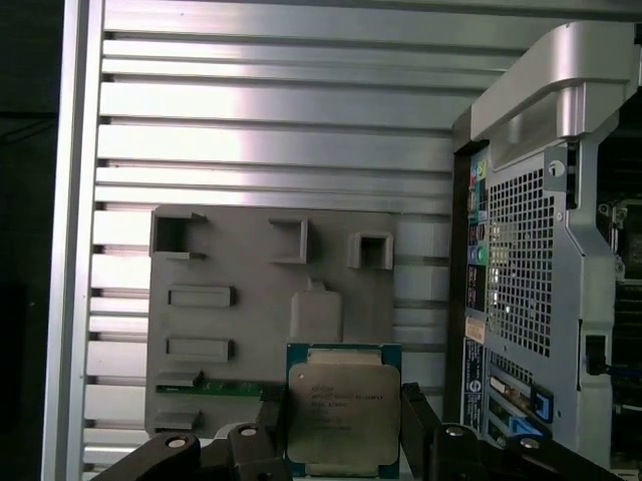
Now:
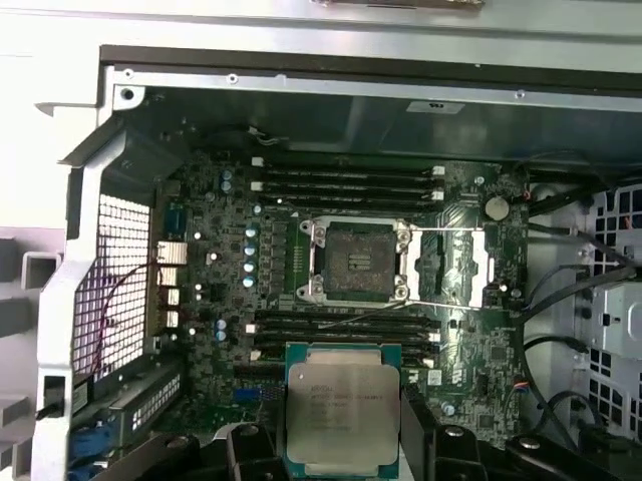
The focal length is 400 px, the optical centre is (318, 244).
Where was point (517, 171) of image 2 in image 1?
out of view
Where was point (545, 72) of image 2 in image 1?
out of view
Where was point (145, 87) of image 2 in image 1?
out of view
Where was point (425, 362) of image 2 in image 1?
out of view
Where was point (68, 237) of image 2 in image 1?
[568, 207]
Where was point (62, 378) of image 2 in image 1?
[602, 337]
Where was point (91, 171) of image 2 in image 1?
[587, 146]
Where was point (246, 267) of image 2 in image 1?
hidden
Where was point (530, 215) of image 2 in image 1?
out of view
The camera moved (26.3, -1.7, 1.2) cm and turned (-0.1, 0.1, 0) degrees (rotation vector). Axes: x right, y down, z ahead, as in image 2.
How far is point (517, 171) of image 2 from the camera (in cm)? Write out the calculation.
Match in image 1: out of view, so can't triangulate
Depth ≈ 34.0 cm
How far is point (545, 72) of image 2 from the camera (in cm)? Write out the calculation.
Match in image 1: out of view, so can't triangulate
Depth ≈ 19.0 cm
